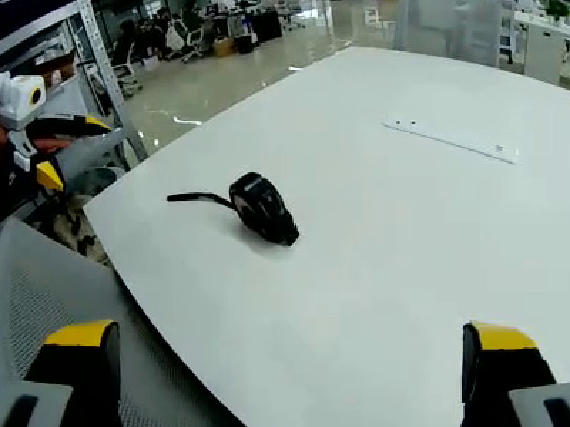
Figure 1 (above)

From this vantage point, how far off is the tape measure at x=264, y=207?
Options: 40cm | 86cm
40cm
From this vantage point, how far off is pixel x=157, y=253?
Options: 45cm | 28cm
45cm
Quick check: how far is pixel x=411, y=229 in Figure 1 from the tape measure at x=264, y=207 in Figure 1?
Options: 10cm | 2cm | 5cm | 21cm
21cm
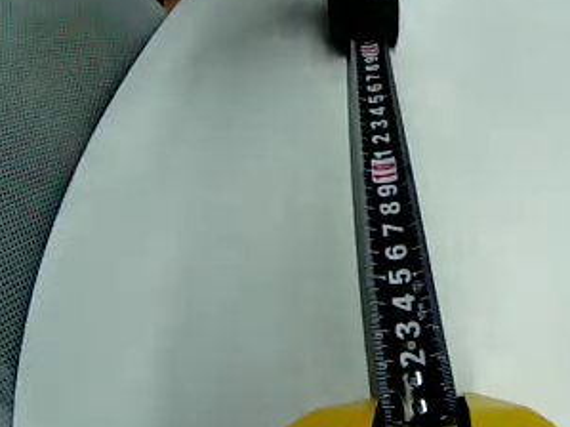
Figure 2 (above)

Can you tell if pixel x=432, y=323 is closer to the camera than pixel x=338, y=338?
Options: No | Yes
Yes
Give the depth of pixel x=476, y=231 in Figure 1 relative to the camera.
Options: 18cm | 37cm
37cm
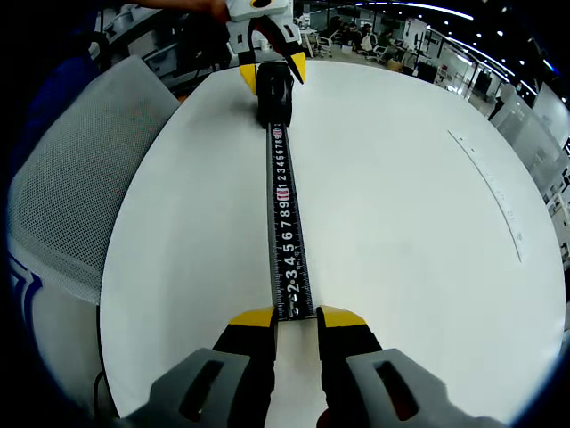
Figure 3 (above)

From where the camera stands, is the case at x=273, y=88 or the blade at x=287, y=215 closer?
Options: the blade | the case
the blade
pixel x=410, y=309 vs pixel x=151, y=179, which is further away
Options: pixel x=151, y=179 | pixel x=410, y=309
pixel x=151, y=179
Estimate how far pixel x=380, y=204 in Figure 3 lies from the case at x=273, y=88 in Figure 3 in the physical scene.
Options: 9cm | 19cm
19cm
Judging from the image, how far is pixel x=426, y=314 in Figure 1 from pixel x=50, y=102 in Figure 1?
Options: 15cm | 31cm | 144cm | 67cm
144cm
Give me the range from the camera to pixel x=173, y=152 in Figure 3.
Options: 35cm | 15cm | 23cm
23cm
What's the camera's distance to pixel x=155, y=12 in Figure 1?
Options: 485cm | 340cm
485cm
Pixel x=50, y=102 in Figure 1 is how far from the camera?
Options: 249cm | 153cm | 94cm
94cm
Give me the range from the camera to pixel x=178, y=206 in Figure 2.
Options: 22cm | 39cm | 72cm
22cm
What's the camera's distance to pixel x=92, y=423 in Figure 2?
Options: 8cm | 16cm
16cm
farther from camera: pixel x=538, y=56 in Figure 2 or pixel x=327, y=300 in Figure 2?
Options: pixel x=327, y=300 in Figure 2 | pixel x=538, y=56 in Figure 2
pixel x=538, y=56 in Figure 2
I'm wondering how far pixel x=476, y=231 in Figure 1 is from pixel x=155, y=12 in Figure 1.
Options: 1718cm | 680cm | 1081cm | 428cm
680cm
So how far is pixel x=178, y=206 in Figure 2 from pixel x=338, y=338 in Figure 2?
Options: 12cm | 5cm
12cm
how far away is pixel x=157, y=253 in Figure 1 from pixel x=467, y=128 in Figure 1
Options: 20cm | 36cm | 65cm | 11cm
65cm
